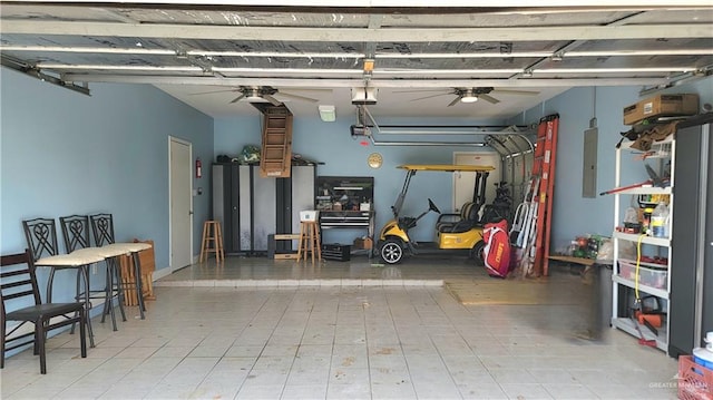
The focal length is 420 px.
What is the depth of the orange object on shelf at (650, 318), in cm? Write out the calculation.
Opposite edges: (635, 316), (662, 319)
True size ≈ 24.3 cm
Size in pixels = √((662 − 635)² + (319 − 316)²) = 27 px
Distance from the camera = focal length × true size ÷ size in pixels = 420 × 24.3 ÷ 27 = 378.0 cm
